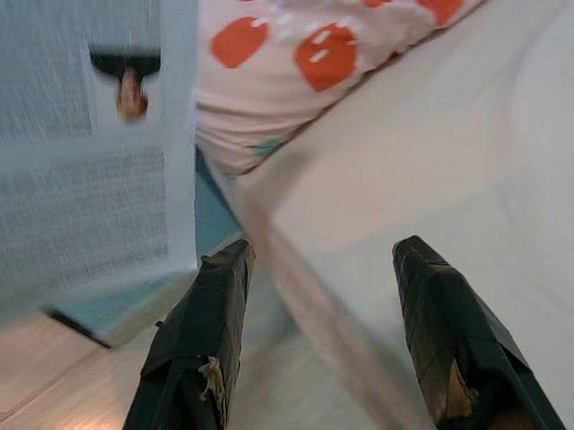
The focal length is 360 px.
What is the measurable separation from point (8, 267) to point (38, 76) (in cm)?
9.0

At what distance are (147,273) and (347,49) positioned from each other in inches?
11.37

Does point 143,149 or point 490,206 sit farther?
point 490,206

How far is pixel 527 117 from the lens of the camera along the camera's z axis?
269mm

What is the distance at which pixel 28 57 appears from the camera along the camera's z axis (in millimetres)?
135

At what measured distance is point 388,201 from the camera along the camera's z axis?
0.28 meters

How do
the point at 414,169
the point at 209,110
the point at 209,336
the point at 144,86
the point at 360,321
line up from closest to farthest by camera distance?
the point at 209,336, the point at 144,86, the point at 360,321, the point at 414,169, the point at 209,110

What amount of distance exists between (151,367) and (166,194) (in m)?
0.16

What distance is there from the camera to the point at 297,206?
1.072 ft

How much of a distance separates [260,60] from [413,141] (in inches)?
6.48

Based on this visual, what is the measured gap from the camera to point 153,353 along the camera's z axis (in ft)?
0.22

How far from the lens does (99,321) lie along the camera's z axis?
816mm

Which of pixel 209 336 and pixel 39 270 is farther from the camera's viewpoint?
pixel 39 270

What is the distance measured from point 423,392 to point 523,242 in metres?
0.17

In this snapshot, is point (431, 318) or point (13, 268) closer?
point (431, 318)

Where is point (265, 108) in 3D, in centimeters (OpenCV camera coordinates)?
(-2.3, -10.3, 36.7)

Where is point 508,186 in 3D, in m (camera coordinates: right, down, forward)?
(0.145, -0.016, 0.238)

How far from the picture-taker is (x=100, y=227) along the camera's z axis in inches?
7.53

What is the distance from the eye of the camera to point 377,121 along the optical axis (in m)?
0.35

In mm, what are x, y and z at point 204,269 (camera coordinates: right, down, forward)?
(-19, 13, 82)

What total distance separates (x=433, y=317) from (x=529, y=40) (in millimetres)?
357

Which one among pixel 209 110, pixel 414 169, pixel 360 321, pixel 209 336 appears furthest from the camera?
pixel 209 110

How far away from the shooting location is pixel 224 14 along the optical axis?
1.123ft
